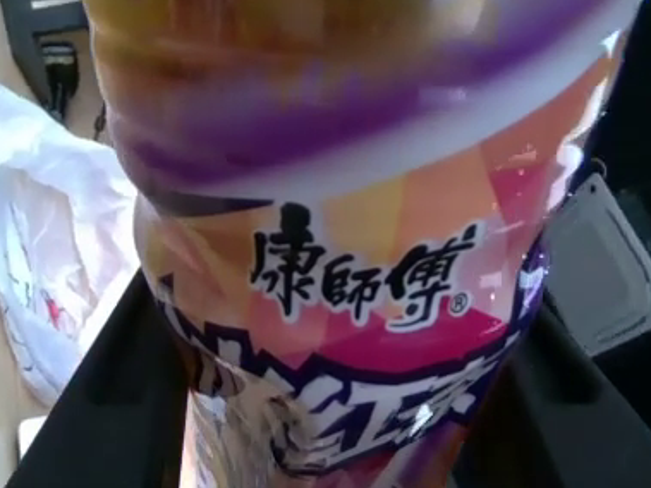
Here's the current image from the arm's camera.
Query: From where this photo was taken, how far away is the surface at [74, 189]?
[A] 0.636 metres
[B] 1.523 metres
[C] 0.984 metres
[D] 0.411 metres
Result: A
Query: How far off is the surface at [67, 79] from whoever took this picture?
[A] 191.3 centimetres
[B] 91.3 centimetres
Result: B
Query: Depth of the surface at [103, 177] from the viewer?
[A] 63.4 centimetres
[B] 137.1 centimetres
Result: A
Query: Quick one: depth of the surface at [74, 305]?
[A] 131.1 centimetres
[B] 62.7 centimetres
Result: B
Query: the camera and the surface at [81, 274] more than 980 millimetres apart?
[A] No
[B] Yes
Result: A
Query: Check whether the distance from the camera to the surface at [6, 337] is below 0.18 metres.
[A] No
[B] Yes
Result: A
